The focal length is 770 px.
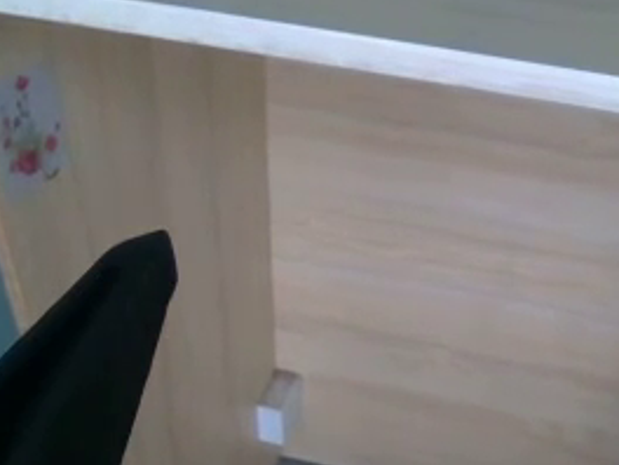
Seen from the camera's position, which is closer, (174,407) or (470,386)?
(174,407)

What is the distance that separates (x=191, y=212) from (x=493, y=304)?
0.419 m

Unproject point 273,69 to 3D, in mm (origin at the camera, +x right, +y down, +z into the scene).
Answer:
(-44, -185, 906)

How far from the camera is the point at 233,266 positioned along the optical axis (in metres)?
0.938

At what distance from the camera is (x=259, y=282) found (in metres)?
1.019

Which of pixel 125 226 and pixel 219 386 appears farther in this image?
pixel 219 386

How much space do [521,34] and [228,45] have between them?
150 mm

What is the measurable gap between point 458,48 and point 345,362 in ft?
2.639

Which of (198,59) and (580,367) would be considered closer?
(198,59)

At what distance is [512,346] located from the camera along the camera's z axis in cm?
101.1

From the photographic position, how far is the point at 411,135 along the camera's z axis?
89.7cm

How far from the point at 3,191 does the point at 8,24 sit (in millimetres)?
112

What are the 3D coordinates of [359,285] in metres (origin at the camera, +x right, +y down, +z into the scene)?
(0.064, 0.074, 1.032)

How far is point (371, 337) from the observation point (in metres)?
1.075

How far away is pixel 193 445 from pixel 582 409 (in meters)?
0.537

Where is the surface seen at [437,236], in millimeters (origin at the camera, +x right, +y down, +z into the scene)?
(158, 7, 956)

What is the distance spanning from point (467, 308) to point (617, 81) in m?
0.686

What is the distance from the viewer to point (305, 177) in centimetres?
96.6

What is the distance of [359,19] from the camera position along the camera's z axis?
15.60 inches

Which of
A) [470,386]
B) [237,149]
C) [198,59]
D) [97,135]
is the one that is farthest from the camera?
[470,386]

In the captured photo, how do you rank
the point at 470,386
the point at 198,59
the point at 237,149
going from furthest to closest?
1. the point at 470,386
2. the point at 237,149
3. the point at 198,59

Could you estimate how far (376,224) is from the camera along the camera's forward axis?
0.972 metres

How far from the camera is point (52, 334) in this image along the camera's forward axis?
0.101 m
